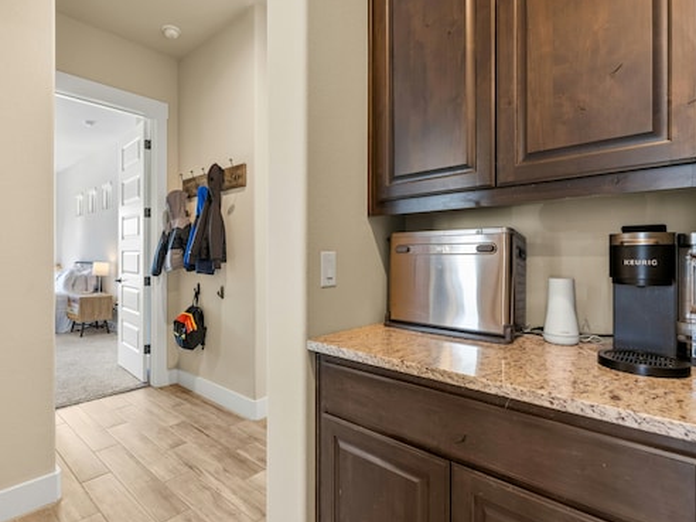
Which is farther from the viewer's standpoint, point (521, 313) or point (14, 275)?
point (14, 275)

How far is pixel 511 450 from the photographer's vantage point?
2.81 ft

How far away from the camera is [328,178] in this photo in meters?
1.29

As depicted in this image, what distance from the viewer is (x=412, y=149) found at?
1348 mm

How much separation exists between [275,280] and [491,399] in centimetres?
76

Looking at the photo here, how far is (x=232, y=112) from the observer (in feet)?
9.40

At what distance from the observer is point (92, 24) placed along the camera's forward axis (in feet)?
9.19

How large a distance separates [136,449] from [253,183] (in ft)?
6.25

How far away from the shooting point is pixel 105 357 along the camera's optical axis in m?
4.26

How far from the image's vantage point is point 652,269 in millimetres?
1031

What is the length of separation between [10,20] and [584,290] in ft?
8.54

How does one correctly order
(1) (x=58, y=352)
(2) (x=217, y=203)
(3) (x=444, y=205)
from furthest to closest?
1. (1) (x=58, y=352)
2. (2) (x=217, y=203)
3. (3) (x=444, y=205)

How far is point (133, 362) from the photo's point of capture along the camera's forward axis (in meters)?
3.54

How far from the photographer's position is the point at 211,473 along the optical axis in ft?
6.68

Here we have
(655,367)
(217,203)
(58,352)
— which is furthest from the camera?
(58,352)

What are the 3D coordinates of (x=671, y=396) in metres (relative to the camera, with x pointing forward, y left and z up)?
(0.80, -0.63, -0.27)

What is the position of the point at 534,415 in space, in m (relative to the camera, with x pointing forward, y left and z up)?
(0.83, -0.39, -0.32)

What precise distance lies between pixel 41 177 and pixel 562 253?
88.6 inches

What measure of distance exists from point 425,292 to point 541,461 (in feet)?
2.11

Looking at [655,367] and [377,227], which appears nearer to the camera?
[655,367]

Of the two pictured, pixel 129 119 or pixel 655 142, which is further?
pixel 129 119

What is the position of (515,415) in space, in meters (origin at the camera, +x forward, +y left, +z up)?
(0.85, -0.36, -0.33)

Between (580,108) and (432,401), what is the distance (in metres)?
0.87
